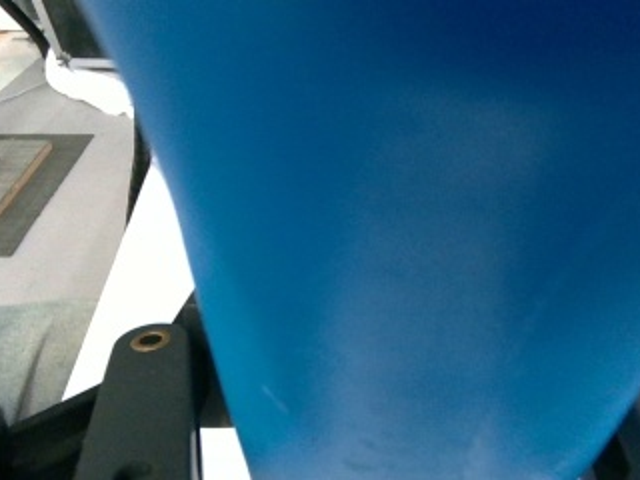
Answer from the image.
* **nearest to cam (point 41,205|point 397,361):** point 397,361
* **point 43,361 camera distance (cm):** 35.9
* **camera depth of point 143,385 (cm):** 6.9
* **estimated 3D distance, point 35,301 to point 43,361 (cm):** 81.4
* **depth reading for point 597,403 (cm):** 6.1
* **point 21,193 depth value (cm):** 131.7
